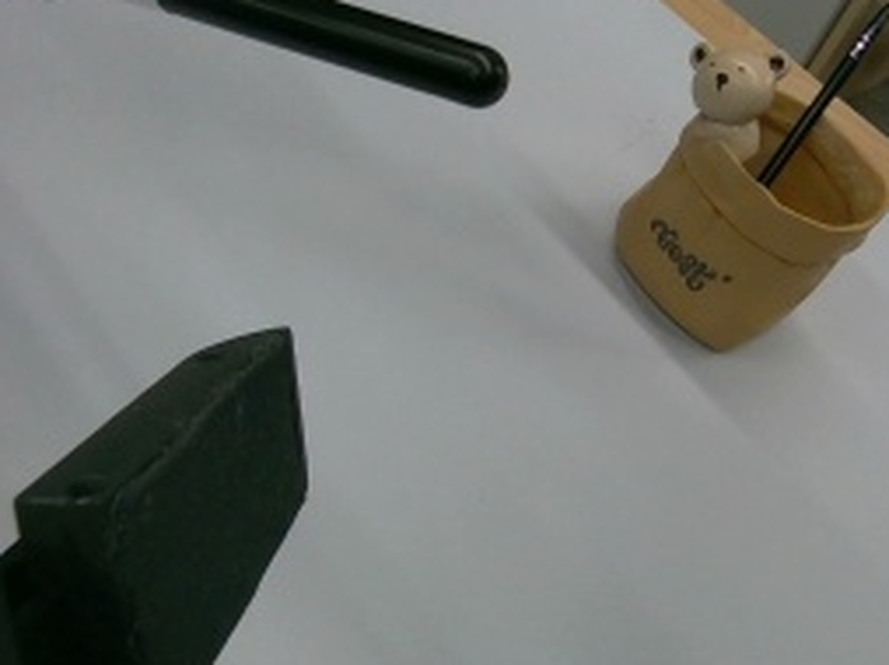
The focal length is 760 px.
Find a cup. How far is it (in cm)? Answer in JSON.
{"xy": [733, 250], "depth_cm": 27.3}
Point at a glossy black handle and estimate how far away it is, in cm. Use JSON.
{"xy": [376, 43], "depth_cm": 14.4}
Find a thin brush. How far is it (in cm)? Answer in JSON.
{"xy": [845, 68], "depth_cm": 28.9}
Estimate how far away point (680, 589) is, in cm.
24.3
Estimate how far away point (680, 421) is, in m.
0.284
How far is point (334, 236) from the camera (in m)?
0.286
